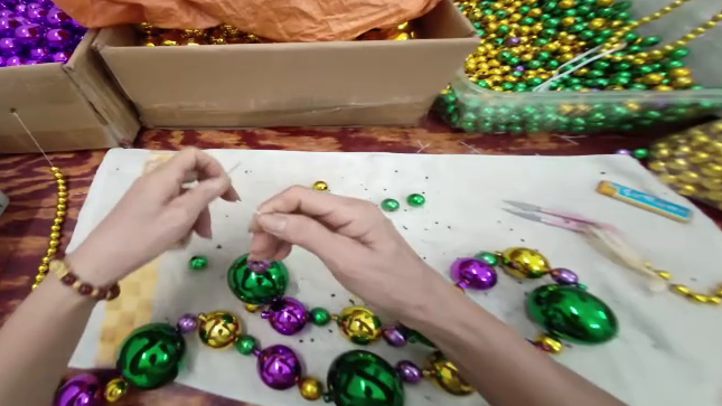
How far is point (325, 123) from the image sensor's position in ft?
1.64

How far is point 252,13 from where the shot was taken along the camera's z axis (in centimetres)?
29.8

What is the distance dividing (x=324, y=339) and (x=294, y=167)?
23.7 centimetres

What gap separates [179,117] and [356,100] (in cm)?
24.5

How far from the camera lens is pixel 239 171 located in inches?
17.76

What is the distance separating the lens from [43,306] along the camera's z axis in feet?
0.62

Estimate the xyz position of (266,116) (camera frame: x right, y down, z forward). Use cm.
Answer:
(-12.0, -15.1, 45.9)

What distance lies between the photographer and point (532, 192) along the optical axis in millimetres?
528

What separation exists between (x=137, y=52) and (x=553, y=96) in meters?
0.56

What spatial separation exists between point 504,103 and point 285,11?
12.69 inches

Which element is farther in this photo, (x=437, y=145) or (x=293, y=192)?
(x=437, y=145)

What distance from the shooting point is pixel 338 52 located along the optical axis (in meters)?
0.33

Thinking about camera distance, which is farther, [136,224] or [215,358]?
[215,358]

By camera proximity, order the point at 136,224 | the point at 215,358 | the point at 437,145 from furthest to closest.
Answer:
the point at 437,145, the point at 215,358, the point at 136,224

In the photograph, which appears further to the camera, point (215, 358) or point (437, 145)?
point (437, 145)

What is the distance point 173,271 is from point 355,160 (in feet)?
0.94

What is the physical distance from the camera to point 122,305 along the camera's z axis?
36.3cm

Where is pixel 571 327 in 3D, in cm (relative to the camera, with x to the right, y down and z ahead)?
(16.5, 12.9, 42.6)

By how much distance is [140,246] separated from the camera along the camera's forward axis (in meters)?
0.21

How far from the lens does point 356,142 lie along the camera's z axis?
51.8 centimetres

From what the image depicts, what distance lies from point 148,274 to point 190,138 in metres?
0.24

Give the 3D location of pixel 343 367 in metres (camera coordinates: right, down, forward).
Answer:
(-0.022, 0.174, 0.363)

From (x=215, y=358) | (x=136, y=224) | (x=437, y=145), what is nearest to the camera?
(x=136, y=224)
